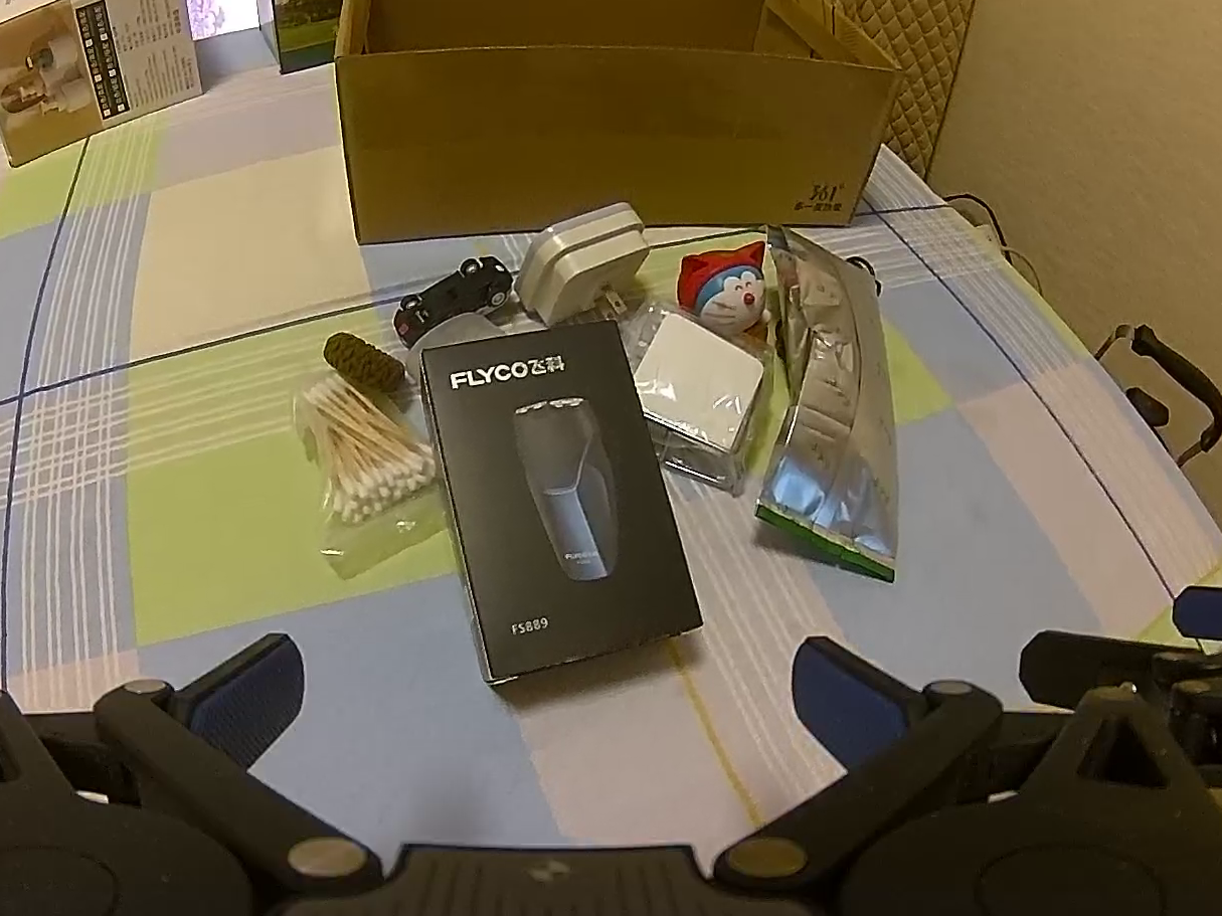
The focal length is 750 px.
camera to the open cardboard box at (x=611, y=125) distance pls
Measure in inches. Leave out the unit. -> 15.4
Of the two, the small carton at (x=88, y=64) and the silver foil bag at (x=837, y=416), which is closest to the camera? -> silver foil bag
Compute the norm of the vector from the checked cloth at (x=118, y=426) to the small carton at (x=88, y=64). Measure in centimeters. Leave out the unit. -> 34.8
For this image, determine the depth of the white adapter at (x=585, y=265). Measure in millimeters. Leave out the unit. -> 361
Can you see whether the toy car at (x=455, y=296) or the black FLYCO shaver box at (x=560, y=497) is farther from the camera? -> toy car
